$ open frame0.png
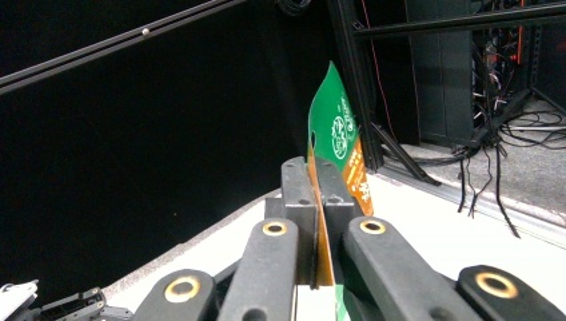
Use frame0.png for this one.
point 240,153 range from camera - 1.3 m
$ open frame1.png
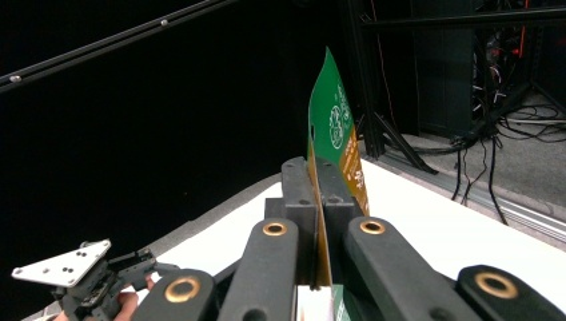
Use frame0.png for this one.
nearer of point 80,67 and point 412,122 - point 80,67
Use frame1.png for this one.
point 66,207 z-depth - 1.1 m
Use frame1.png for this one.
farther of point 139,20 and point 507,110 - point 507,110
